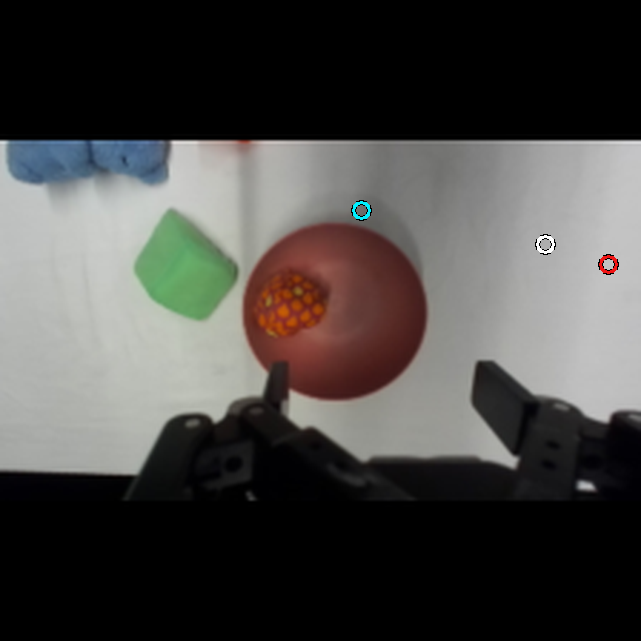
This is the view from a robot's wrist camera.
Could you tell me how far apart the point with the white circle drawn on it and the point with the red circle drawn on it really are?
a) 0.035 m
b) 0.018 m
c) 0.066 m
c) 0.066 m
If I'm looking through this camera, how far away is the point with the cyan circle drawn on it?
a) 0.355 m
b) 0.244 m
a) 0.355 m
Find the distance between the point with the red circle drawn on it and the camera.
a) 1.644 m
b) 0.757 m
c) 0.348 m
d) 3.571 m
c) 0.348 m
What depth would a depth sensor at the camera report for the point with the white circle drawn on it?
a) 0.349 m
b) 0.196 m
a) 0.349 m
